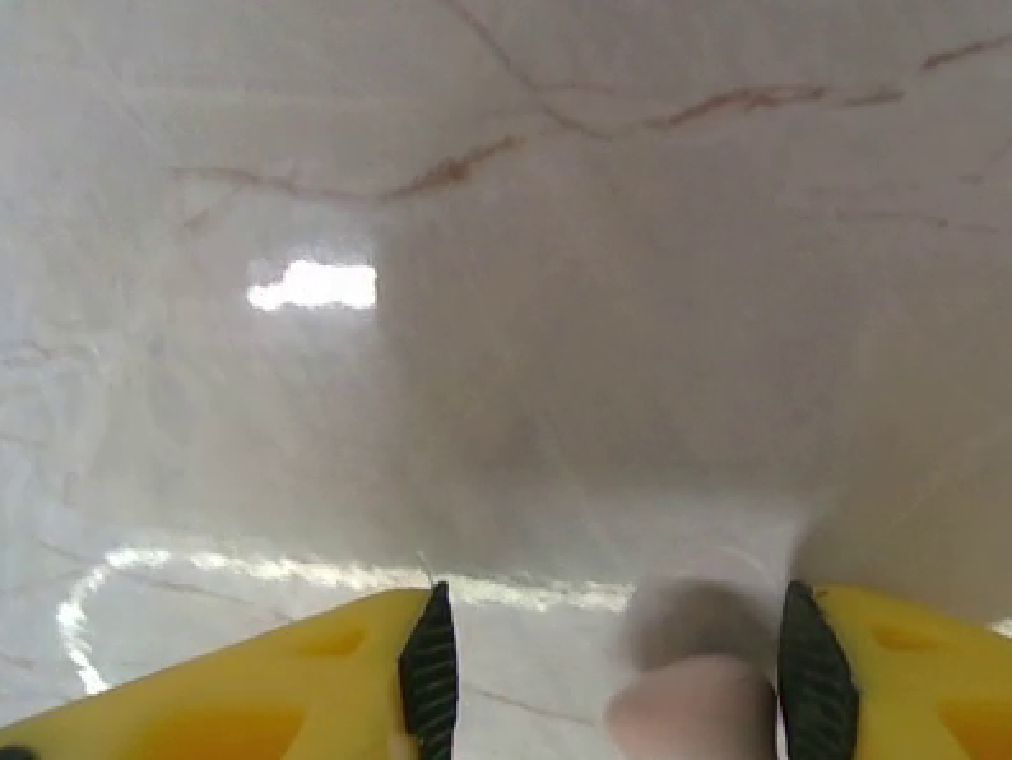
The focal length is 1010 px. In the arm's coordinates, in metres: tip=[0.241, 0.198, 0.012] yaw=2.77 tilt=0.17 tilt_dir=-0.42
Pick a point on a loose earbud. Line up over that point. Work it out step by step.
Loose earbud: at (694, 733)
Going straight down, the gripper lands at: (621, 614)
Gap right in the image ≈ 0.008 m
Gap up in the image ≈ -0.004 m
Image right, in the arm's axes = (cos(yaw), sin(yaw)) = (cos(2.77), sin(2.77)) = (-0.932, 0.363)
Image up, in the arm's axes = (-sin(yaw), cos(yaw)) = (-0.363, -0.932)
Move = gap right × image right + gap up × image up = 0.008 × (-0.932, 0.363) + (-0.004) × (-0.363, -0.932) = (-0.006, 0.007) m
Goal = tip + move = (0.241, 0.198) + (-0.006, 0.007) = (0.235, 0.205) m
Distance to move = √((-0.006)² + 0.007²) = 0.009 m
Lined up already (within 0.02 m)? 0.009 < 0.02, so yes
